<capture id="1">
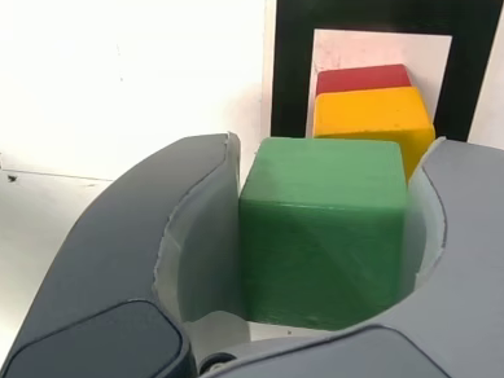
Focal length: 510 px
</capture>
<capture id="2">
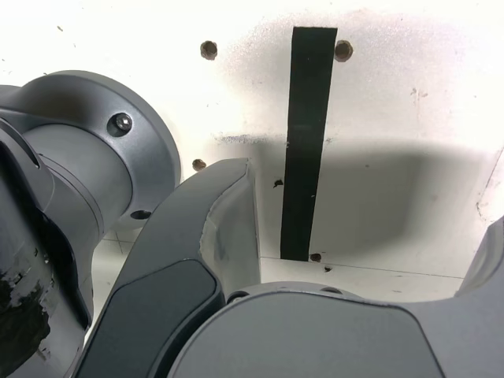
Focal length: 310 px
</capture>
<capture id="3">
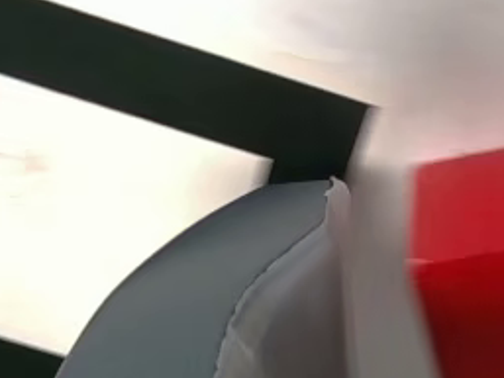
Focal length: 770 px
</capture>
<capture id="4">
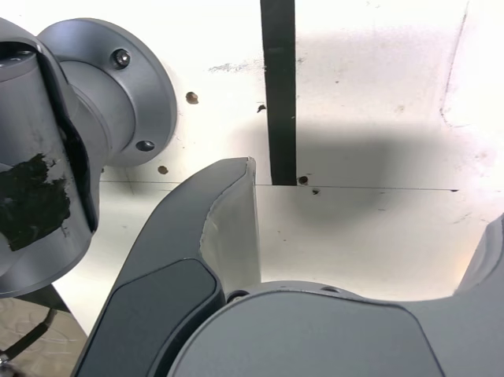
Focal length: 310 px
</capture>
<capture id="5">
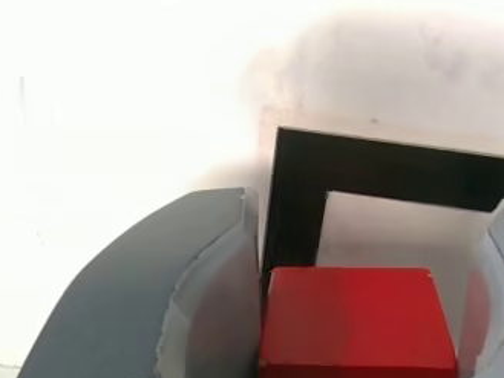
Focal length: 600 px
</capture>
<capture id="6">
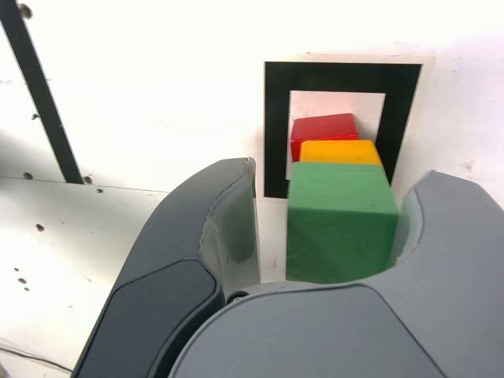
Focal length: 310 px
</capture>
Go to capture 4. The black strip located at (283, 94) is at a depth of 21 centimetres.
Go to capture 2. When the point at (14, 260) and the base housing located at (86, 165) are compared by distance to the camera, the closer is the point at (14, 260).
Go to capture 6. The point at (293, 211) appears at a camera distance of 12 centimetres.
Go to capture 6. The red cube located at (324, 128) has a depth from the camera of 20 centimetres.
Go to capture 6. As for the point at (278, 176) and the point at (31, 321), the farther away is the point at (31, 321).
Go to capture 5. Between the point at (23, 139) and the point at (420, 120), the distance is 12 centimetres.
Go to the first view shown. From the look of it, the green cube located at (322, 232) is 12 centimetres from the camera.
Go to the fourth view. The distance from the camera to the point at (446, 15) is 17 centimetres.
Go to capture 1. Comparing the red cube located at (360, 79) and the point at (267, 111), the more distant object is the point at (267, 111).
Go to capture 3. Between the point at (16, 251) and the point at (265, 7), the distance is 8 centimetres.
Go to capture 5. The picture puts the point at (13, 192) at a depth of 20 centimetres.
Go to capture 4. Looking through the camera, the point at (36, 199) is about 14 centimetres away.
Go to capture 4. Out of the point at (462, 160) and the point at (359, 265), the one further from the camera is the point at (359, 265).
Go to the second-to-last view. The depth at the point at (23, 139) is 19 centimetres.
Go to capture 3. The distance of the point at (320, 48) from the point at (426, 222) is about 4 centimetres.
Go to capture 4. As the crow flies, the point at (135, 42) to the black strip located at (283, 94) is 10 centimetres.
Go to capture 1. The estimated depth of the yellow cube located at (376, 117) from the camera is 18 centimetres.
